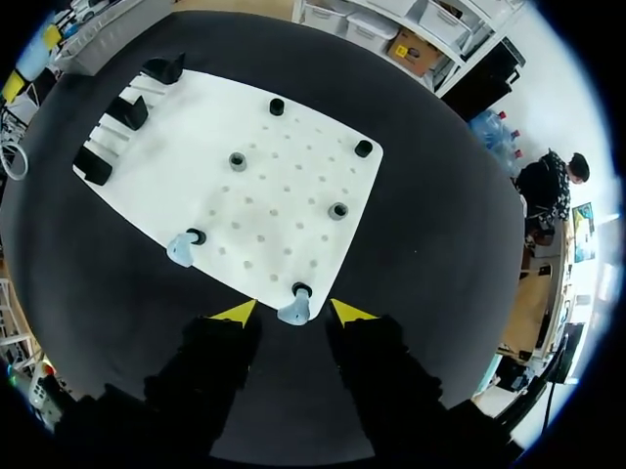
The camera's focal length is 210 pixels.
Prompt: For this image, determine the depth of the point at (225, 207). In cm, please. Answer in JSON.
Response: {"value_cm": 14.0}

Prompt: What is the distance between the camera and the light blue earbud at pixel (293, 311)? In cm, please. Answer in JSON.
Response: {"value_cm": 10.6}

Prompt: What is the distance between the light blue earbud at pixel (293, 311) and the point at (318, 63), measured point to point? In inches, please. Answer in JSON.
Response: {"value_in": 9.8}

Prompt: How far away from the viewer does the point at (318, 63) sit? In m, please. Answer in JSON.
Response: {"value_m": 0.183}

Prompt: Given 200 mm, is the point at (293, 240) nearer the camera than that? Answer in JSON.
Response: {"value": true}

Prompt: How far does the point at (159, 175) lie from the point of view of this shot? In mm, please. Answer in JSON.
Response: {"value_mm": 134}

